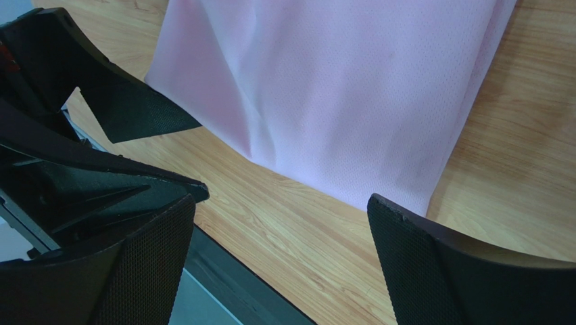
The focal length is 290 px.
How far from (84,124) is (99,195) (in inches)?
19.20

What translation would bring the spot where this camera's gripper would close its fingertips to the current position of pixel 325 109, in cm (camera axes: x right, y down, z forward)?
(2.5, -4.8, 2.5)

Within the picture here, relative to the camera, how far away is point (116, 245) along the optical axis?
3.18 inches

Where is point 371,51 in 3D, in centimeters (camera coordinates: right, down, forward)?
(4.5, -5.6, 15.0)

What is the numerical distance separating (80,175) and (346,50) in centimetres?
15.3

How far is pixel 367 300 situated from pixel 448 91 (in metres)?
0.181

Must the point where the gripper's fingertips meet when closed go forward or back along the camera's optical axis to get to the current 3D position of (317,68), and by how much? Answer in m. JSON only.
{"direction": "forward", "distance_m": 0.023}

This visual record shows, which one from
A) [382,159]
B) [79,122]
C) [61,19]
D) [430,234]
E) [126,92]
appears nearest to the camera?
[430,234]

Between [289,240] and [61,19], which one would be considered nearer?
[61,19]

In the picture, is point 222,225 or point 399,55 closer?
point 399,55

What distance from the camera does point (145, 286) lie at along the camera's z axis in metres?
0.094

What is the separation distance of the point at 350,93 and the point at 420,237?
0.310 feet

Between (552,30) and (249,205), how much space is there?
0.250m

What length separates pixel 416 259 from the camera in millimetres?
95

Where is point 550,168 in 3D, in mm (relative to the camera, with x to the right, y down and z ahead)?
(119, 3, 129)

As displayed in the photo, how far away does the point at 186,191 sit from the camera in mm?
172

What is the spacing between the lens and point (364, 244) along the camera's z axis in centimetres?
21.7

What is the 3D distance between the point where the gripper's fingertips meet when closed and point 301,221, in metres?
0.110

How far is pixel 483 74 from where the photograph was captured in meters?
0.128

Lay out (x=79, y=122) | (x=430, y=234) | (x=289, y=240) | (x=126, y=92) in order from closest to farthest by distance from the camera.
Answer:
(x=430, y=234)
(x=126, y=92)
(x=289, y=240)
(x=79, y=122)

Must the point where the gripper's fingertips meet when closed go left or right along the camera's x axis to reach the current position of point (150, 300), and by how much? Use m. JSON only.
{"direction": "left", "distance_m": 0.045}

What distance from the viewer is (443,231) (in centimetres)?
9.2

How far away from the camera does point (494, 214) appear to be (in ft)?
0.496

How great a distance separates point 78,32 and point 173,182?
131 mm

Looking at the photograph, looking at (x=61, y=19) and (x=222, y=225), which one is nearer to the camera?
(x=61, y=19)

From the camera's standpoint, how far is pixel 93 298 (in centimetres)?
6.9

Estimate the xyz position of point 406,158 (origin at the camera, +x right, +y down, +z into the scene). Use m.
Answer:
(0.064, -0.001, 0.153)
